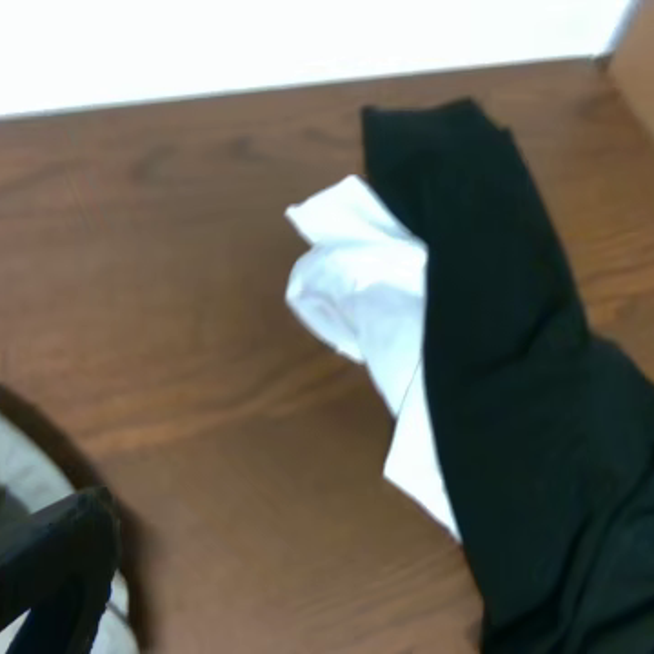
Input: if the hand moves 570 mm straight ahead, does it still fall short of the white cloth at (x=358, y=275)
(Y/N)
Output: N
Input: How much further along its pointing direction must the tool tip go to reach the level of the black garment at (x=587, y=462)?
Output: 254 mm forward.
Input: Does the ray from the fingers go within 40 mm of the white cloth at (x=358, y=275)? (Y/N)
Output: N
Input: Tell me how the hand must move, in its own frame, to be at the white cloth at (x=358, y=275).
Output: 42 mm left, 96 mm down, 390 mm forward.
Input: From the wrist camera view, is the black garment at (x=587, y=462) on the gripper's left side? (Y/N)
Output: N
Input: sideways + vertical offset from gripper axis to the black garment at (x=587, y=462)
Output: 121 mm right, 181 mm down.
